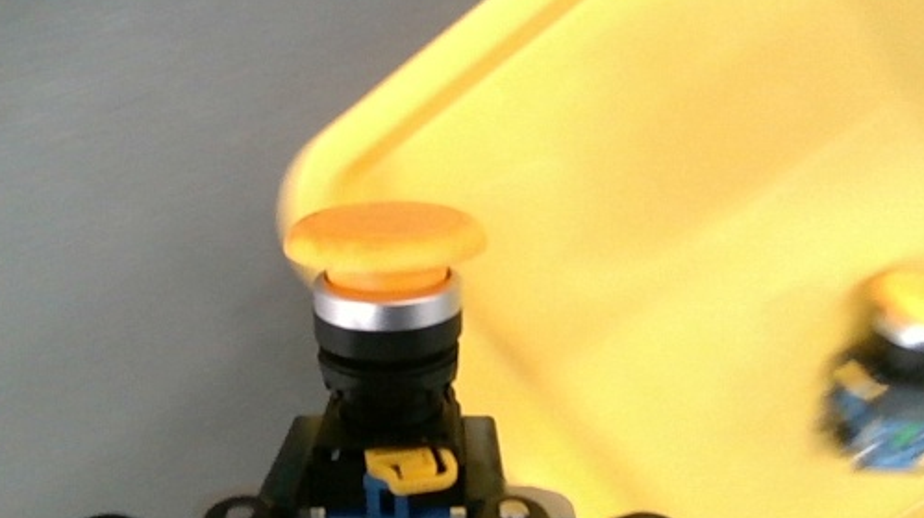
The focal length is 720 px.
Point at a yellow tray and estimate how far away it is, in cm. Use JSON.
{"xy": [726, 110], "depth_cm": 27.3}
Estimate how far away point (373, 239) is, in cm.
13.1
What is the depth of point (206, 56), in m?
0.261
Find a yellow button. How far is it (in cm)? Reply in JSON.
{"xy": [393, 245], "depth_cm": 12.9}
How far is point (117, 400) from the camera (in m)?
0.303
